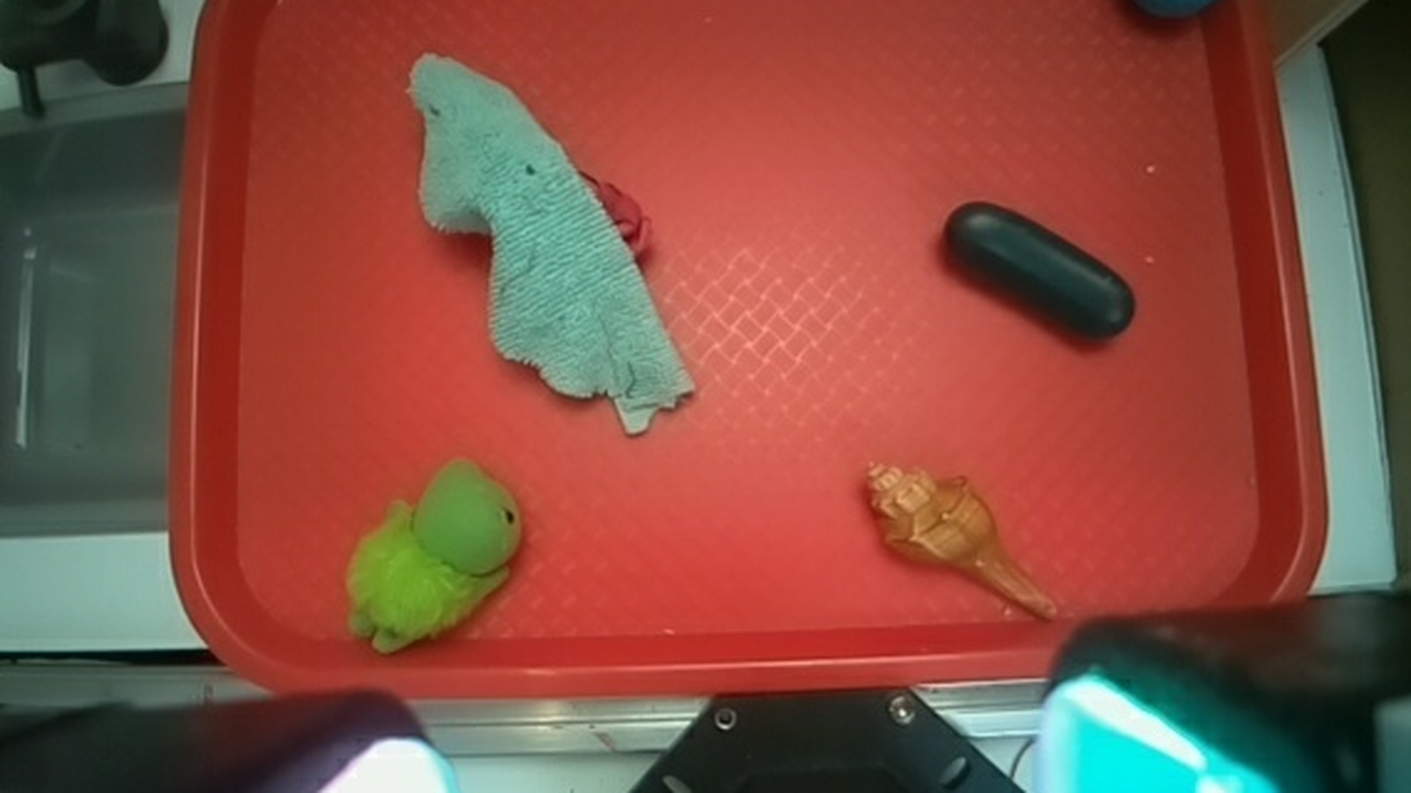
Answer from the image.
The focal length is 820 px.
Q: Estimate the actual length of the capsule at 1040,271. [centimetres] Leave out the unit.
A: 7.2
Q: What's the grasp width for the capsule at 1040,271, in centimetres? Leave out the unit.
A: 2.8
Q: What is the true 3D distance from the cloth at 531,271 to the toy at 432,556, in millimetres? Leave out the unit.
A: 98
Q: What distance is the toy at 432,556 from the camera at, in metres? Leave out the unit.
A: 0.265
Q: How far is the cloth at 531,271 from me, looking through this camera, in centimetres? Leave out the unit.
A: 25.6
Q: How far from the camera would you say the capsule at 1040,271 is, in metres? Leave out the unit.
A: 0.282
